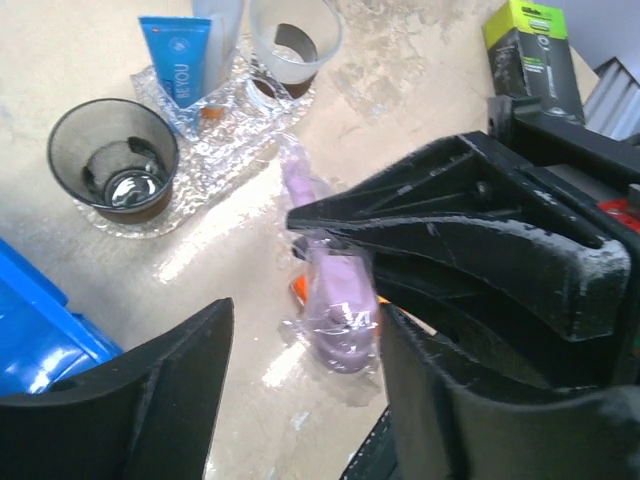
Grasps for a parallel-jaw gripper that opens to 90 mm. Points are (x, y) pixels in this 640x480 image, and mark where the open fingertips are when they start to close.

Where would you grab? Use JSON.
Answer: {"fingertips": [[84, 212], [182, 177]]}

